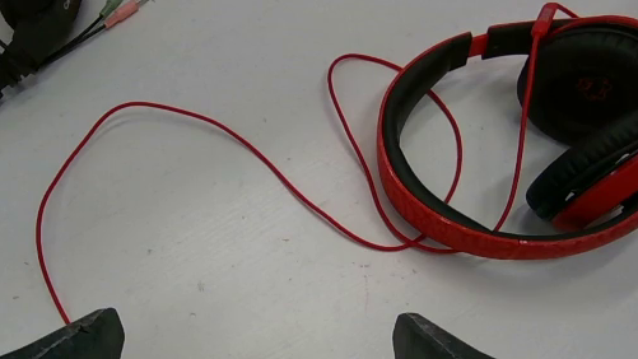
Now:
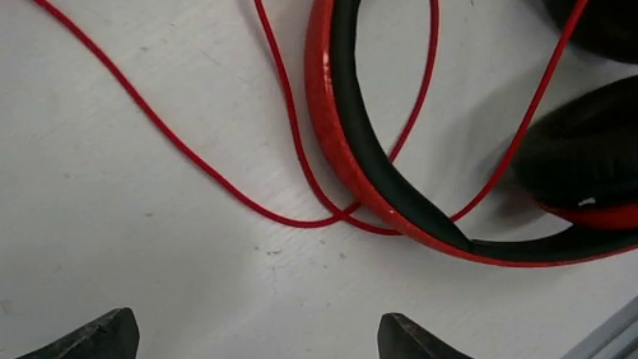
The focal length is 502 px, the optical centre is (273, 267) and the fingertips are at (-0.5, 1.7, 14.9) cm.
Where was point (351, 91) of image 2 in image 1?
[396, 153]
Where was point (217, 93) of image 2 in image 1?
[328, 178]
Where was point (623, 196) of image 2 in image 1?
[585, 182]
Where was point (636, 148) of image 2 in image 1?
[580, 152]
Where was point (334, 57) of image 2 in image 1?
[385, 139]
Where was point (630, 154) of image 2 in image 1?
[579, 156]
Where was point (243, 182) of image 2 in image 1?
[344, 222]
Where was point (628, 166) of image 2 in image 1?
[580, 163]
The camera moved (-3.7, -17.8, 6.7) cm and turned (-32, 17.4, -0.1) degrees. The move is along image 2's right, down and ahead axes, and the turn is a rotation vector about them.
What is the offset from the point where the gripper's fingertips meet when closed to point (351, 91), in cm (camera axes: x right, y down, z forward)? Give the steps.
In image 1: (396, 153)
Lens distortion: small
With the camera's turn undone = (396, 153) rotated by (32, -17.4, 0.1) degrees = (253, -221)
Shift in y = -221 - 91 = -312 px
Pixels from centre = -221 - 267 = -488 px
Depth = (focal length · move down - pixels from centre · move ahead) / shift = (502 · (-17.8) - (-488) · 6.7) / (-312) = (-8935.6 - (-3269.6)) / (-312) = -5666 / (-312) = 18.2 cm
Right of the camera = (x - centre x) · depth / focal length = (351 - 273) · 18.2 / 502 = 2.8 cm
Down from the camera = (y - centre y) · depth / focal length = (91 - 267) · 18.2 / 502 = -6.4 cm
From the fingertips = (right, down, depth) - fingertips = (2.8, -6.4, 18.2) - (-0.5, 1.7, 14.9) = (3.3, -8.1, 3.3) cm
Would the fingertips close on that exact spot? no
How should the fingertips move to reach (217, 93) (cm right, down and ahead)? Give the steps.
In image 1: (328, 178)
Lens distortion: small
With the camera's turn undone = (328, 178) rotated by (32, -17.4, 0.1) degrees = (162, -193)
Shift in y = -193 - 93 = -286 px
Pixels from centre = -193 - 267 = -460 px
Depth = (focal length · move down - pixels from centre · move ahead) / shift = (502 · (-17.8) - (-460) · 6.7) / (-286) = (-8935.6 - (-3082)) / (-286) = -5853.6 / (-286) = 20.5 cm
Right of the camera = (x - centre x) · depth / focal length = (217 - 273) · 20.5 / 502 = -2.3 cm
Down from the camera = (y - centre y) · depth / focal length = (93 - 267) · 20.5 / 502 = -7.1 cm
From the fingertips = (right, down, depth) - fingertips = (-2.3, -7.1, 20.5) - (-0.5, 1.7, 14.9) = (-1.8, -8.8, 5.6) cm
Would the fingertips close on that exact spot? no
